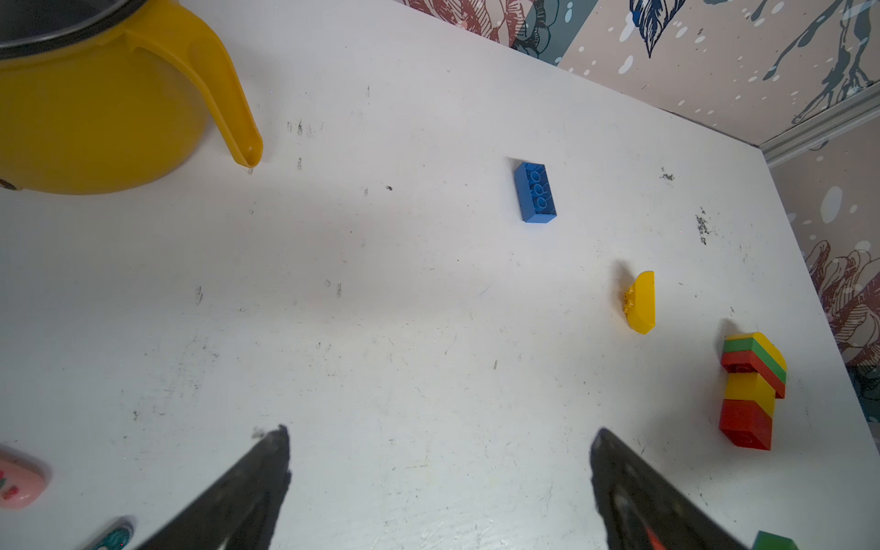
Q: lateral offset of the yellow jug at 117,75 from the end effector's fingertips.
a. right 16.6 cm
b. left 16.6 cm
b.

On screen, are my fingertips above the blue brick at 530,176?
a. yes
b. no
b.

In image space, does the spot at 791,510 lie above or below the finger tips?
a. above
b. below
b.

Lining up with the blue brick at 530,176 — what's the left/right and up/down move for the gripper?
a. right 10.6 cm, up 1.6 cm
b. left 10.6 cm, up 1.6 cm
a.

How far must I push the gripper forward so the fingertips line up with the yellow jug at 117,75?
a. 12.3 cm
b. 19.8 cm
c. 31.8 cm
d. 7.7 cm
a.

